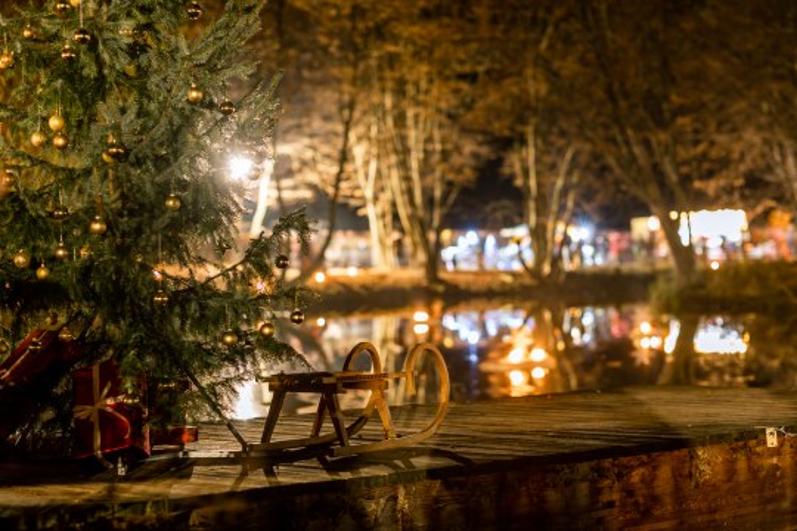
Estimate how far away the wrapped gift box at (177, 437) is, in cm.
870.3
